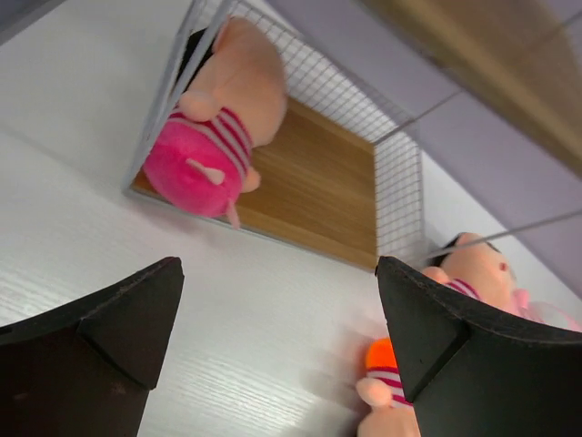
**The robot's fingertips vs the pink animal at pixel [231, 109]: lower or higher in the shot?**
Lower.

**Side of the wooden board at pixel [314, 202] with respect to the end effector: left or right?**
Right.

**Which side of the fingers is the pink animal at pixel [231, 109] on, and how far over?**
Left 4.2cm.

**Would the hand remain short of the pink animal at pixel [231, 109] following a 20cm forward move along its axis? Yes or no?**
No.

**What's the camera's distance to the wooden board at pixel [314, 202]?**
About 40.7cm.

